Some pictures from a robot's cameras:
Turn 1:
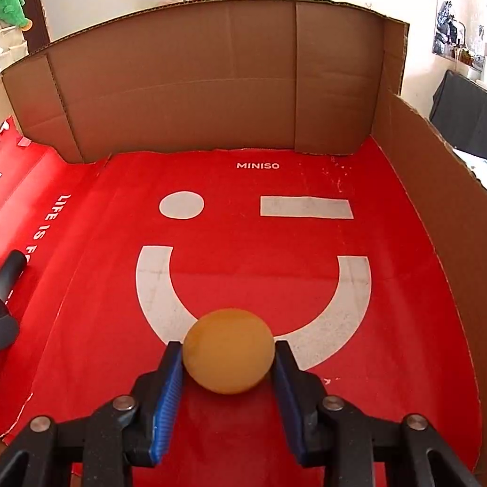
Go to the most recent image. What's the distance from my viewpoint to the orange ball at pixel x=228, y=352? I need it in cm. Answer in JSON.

{"result_cm": 11.1}

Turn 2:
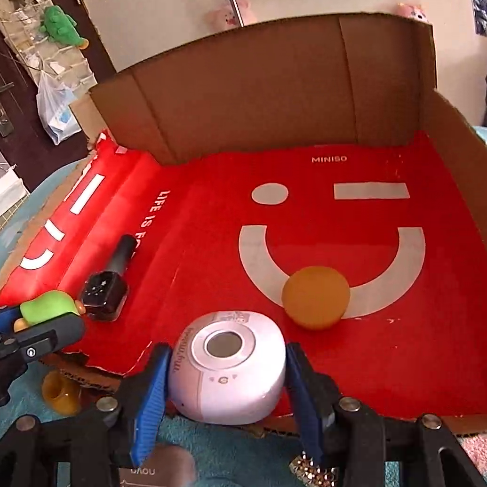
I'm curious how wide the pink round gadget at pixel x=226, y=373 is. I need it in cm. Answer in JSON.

{"result_cm": 4.3}

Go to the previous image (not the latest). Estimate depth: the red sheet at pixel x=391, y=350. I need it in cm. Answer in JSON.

{"result_cm": 12.1}

